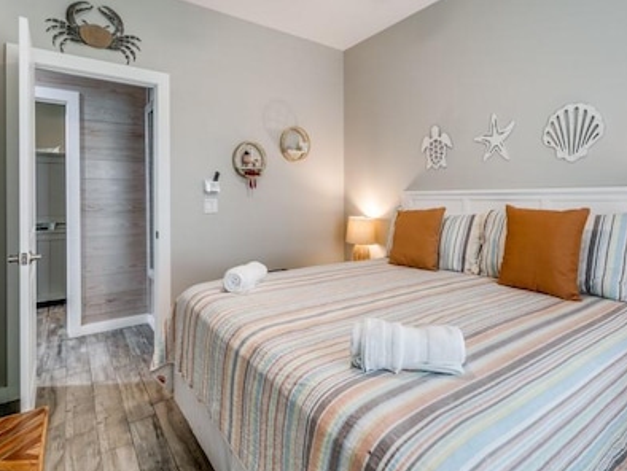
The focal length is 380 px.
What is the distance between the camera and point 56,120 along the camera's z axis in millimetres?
4845

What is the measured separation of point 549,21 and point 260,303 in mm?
2413

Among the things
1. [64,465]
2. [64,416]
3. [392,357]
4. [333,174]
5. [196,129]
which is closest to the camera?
[392,357]

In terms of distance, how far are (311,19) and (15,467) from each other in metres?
3.35

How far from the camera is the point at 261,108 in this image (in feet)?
11.2

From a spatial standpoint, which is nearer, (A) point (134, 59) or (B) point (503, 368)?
(B) point (503, 368)

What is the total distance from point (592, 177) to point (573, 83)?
0.58 metres

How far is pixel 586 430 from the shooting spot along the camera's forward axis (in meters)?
1.03

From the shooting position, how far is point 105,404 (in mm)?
2516

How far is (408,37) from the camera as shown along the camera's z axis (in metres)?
3.15

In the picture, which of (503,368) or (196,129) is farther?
(196,129)

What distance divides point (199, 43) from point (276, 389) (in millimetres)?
2892

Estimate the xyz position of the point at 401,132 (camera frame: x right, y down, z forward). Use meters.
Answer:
(0.81, -0.94, 3.30)

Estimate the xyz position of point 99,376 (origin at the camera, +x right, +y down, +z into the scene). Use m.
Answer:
(-1.47, 0.96, 2.92)

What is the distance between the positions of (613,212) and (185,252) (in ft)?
9.54

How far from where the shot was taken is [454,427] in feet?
2.73

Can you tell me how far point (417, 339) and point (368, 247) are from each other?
2466 mm

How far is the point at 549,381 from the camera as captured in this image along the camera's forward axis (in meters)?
1.01

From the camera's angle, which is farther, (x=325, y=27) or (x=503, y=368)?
(x=325, y=27)

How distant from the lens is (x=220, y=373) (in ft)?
4.97

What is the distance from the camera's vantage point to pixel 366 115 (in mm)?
3652

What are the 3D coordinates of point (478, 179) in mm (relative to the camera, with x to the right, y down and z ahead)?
(1240, -432, 2717)

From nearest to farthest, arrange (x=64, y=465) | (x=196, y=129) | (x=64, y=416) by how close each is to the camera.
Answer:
(x=64, y=465)
(x=64, y=416)
(x=196, y=129)
